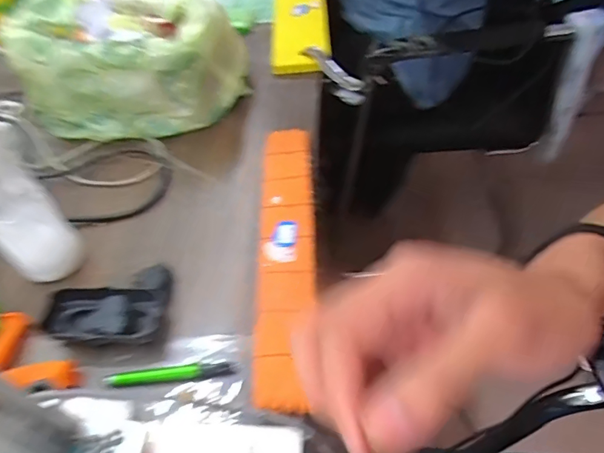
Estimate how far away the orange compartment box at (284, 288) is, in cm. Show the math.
Endpoints: (295, 129), (279, 412)
Actual size ≈ 29.0 cm
Apparent size = √((295 - 279)² + (412 - 129)²) = 283 px
Focal length ≈ 460 px
Depth = focal length · actual size / apparent size = 460 · 29.0 / 283 = 47.1 cm
